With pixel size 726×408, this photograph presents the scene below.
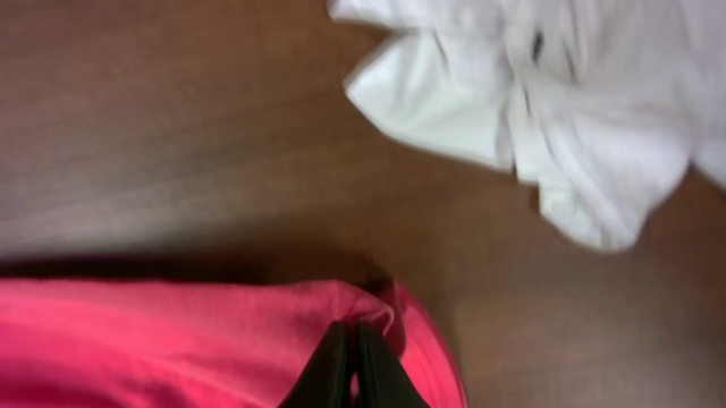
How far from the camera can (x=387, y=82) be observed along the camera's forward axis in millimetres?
201

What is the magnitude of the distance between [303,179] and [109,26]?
5.88 inches

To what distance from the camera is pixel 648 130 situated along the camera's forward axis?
18.0 cm

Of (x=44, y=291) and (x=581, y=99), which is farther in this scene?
(x=44, y=291)

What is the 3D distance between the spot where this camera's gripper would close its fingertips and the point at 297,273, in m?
0.119

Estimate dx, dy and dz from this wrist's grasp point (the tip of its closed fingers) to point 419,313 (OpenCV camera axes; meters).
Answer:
(0.032, 0.025, 0.103)

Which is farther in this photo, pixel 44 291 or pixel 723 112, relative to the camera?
pixel 44 291

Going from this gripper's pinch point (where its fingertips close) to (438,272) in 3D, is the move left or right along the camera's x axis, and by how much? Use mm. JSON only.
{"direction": "right", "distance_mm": 44}

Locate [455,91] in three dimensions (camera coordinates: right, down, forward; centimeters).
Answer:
(5.1, -5.9, 19.5)

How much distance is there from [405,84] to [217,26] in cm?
11.5

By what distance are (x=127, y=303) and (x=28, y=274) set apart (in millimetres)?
73

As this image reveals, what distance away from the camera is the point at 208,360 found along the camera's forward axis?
206 millimetres

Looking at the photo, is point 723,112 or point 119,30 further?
point 119,30

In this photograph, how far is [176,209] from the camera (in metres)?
0.214

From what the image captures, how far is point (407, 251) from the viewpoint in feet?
0.669

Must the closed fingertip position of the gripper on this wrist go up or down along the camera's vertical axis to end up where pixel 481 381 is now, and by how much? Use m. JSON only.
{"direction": "down", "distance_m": 0.063}

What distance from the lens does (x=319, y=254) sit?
0.681 feet

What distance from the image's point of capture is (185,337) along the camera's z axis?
8.03 inches

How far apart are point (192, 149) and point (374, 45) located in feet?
0.395

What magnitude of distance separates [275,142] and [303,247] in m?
0.062

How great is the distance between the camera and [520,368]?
19.9cm

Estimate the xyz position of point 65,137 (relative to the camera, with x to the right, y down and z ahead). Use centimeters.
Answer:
(-17.7, -3.9, 21.9)

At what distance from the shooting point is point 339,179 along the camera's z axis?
0.678ft

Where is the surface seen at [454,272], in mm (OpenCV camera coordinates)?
(52, 38, 202)

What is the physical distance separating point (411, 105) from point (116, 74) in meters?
0.175
